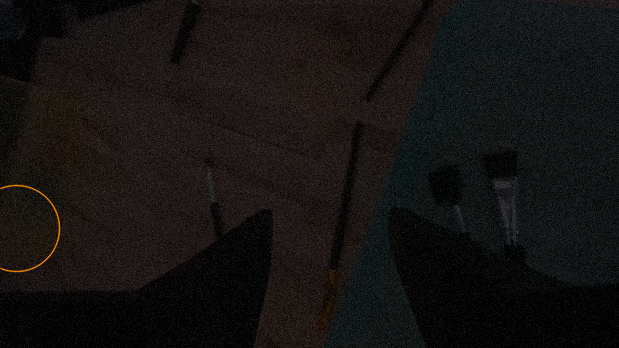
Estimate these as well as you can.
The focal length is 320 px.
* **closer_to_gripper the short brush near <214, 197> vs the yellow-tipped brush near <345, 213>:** the yellow-tipped brush
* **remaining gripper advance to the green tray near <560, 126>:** 115 mm
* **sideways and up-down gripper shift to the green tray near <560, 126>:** right by 162 mm, then up by 11 mm
